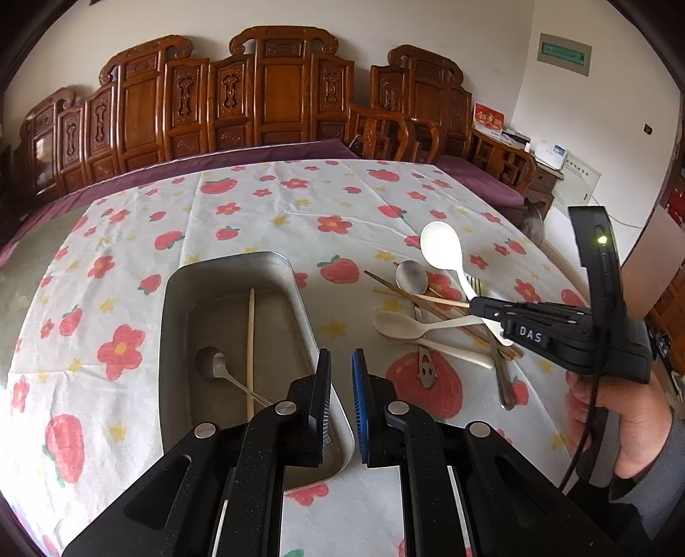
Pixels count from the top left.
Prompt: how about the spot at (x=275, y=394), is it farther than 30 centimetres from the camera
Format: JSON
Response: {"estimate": false}

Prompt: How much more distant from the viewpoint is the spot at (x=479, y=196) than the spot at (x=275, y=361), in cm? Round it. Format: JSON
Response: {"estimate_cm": 70}

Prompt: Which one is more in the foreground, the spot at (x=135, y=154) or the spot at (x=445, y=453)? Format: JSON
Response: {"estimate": "spot at (x=445, y=453)"}

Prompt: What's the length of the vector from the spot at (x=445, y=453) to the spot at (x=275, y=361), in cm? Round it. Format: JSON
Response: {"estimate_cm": 19}

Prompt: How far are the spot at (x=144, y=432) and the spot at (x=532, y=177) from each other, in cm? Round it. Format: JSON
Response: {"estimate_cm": 156}

